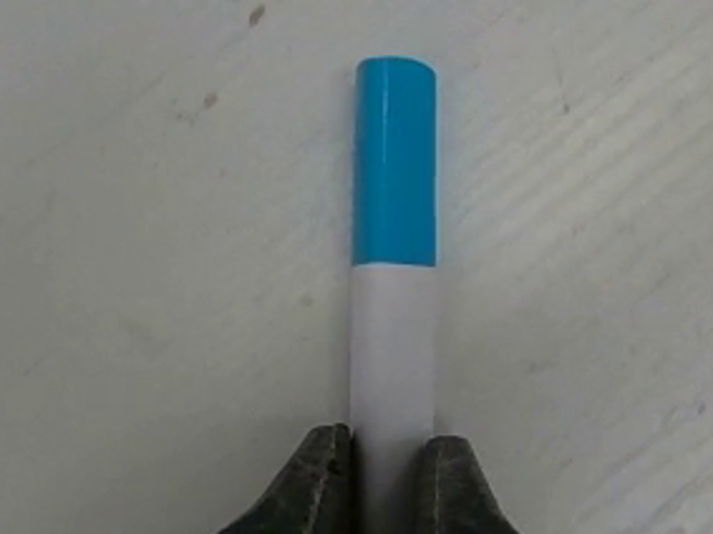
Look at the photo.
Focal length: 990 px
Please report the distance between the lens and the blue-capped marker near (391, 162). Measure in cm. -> roughly 14.8 centimeters
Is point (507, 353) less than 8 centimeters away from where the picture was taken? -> no
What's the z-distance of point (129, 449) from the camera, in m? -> roughly 0.154 meters
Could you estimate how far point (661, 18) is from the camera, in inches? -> roughly 6.0 inches
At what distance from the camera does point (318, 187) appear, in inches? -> roughly 6.1 inches
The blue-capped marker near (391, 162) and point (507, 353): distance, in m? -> roughly 0.034 meters
